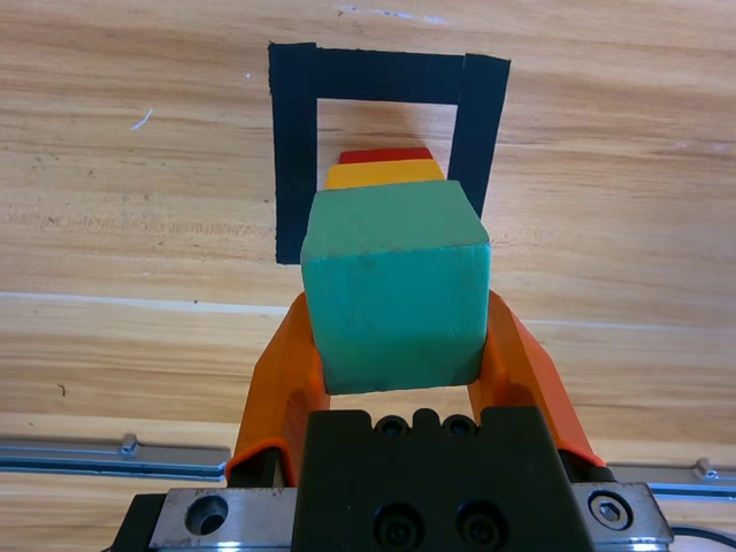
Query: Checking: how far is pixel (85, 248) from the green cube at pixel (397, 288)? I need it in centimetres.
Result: ~20 centimetres
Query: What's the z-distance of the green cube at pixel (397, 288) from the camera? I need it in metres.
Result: ~0.10 metres
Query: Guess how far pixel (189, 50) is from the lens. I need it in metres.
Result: ~0.19 metres
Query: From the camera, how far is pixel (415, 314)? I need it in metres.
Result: ~0.10 metres
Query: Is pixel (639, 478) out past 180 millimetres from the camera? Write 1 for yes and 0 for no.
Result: 1
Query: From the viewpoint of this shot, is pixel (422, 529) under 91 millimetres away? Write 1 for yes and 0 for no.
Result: 1
